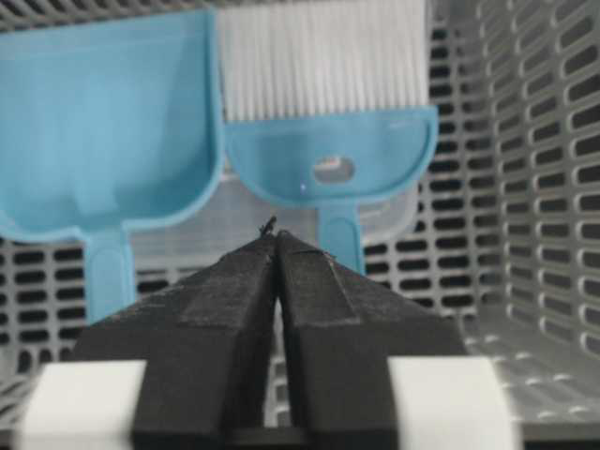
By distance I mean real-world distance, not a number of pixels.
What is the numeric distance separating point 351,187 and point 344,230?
26mm

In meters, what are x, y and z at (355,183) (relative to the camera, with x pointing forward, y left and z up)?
(0.357, -0.040, 0.023)

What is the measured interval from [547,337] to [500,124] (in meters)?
0.148

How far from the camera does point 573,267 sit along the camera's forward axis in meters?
0.345

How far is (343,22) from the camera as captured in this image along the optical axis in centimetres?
38.6

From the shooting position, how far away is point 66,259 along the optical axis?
0.431 metres

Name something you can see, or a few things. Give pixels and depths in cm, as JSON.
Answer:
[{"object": "blue dustpan", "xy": [104, 131], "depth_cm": 38.1}, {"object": "hand brush", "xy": [328, 112], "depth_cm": 37.4}]

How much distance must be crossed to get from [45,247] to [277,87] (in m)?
0.205

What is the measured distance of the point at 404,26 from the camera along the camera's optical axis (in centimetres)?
38.6

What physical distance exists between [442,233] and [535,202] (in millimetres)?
74

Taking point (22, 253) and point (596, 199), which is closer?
point (596, 199)

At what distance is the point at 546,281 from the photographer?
37.5 centimetres

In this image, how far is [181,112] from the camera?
38.0 cm

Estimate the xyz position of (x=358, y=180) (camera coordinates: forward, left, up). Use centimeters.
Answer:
(35.8, -4.2, 2.4)

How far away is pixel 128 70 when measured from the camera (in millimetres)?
386

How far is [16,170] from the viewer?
1.227ft
